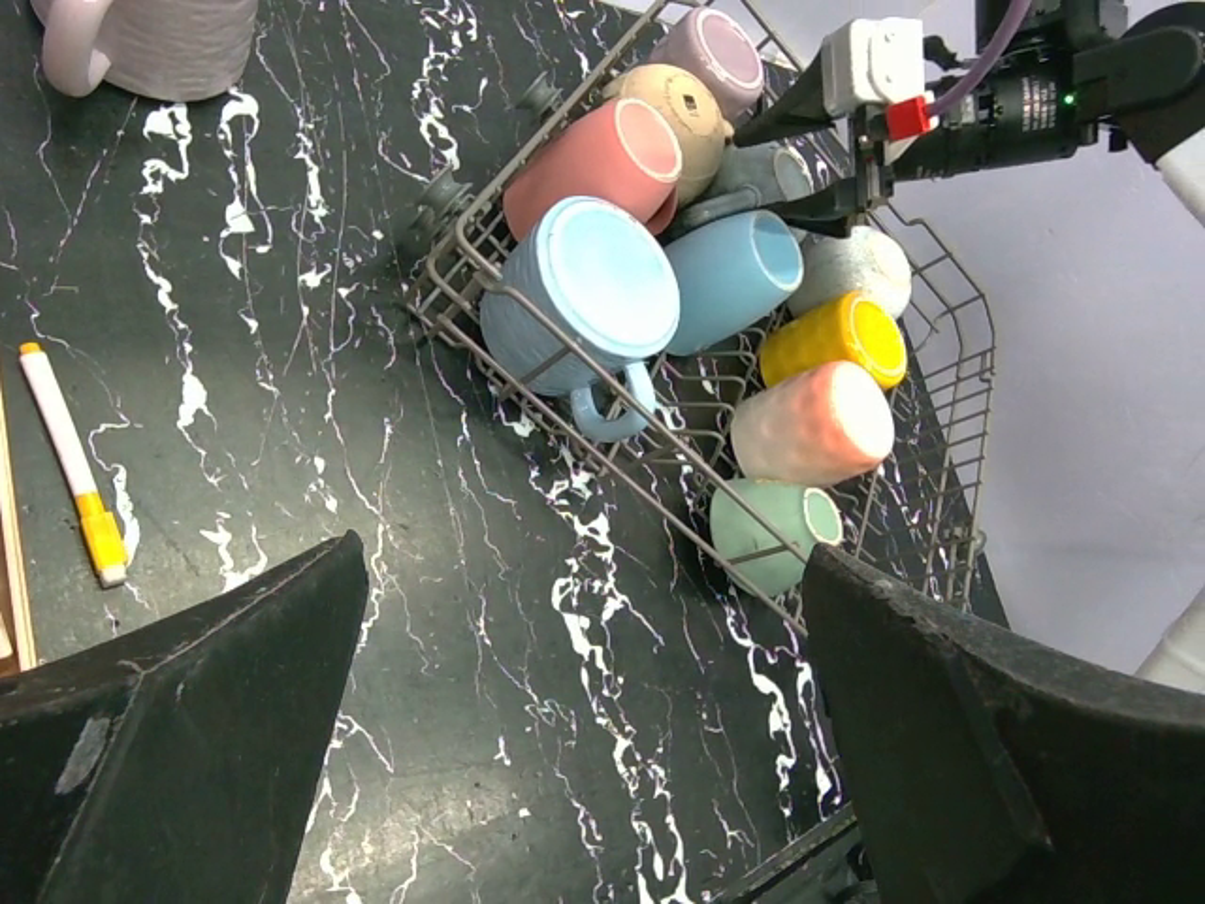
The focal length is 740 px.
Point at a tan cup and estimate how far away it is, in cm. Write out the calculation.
Position in the image: (671, 89)
Edges: (640, 67), (715, 177)
Apparent span = √((715 − 640)² + (177 − 67)²) = 133 px
Real span ≈ 9.1 cm
Depth = focal length × real span ÷ apparent span = 740 × 9.1 ÷ 133 = 50.6 cm
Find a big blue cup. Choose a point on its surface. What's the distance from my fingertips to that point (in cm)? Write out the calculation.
Where the fingertips would meet: pixel (579, 551), depth ≈ 14.9 cm
Big blue cup: pixel (739, 264), depth ≈ 48.8 cm
Ahead = object depth − fingertip depth = 48.8 − 14.9 = 33.9 cm
Right of the fingertips ≈ 10.1 cm
Down from the fingertips ≈ -14.6 cm
Distance = √(ahead² + right² + down²) = √(33.9² + 10.1² + (-14.6)²) = 38.3 cm
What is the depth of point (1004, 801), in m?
0.074
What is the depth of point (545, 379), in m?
0.448
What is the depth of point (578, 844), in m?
0.414
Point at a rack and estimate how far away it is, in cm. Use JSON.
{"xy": [914, 509], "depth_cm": 71.6}
